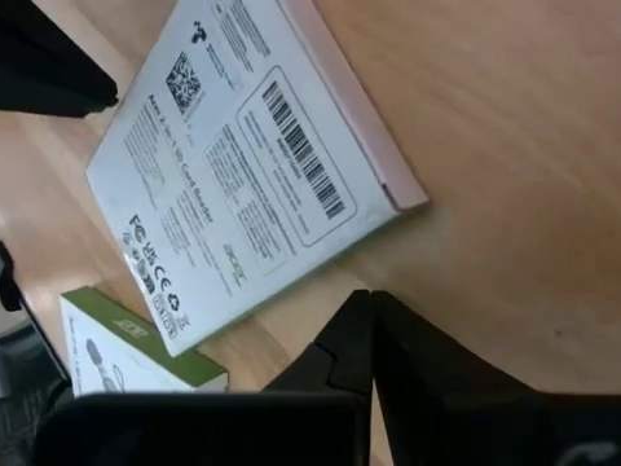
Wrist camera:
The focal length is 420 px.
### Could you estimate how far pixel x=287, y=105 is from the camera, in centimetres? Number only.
10.1

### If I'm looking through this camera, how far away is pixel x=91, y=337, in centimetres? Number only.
20.7

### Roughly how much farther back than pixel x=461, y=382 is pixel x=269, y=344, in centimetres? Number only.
8.6

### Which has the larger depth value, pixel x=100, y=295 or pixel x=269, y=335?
pixel x=100, y=295

